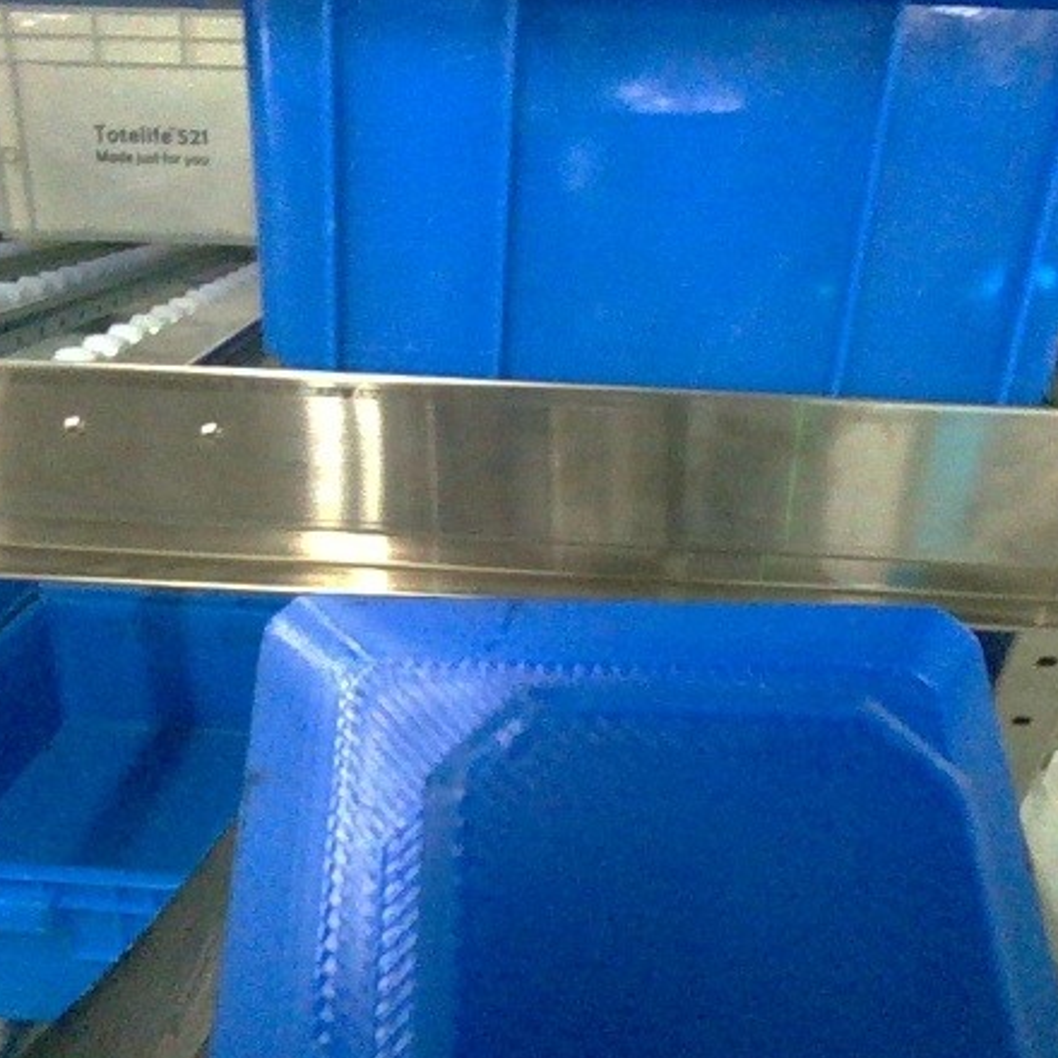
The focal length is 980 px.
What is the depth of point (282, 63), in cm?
35.2
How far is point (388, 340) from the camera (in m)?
0.392
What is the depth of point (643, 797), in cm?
7.1
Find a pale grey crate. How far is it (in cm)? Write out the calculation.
Pixel: (104, 121)
Endpoints: (100, 6), (100, 236)
Size in pixels = 236 - 6 = 230 px
Actual size ≈ 21.8 cm
Distance from the camera = focal length · actual size / size in pixels = 980 · 21.8 / 230 = 92.9 cm
